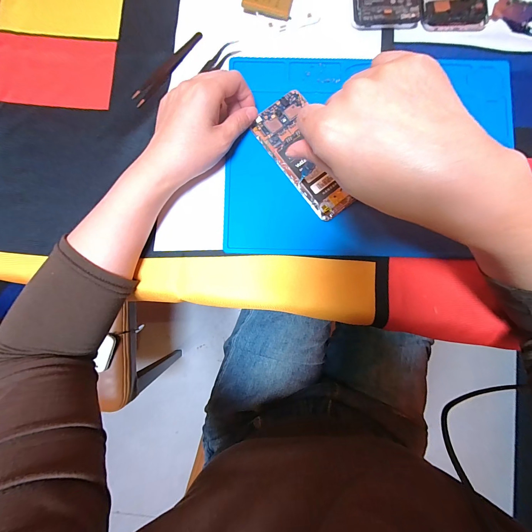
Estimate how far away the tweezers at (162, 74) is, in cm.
30.6
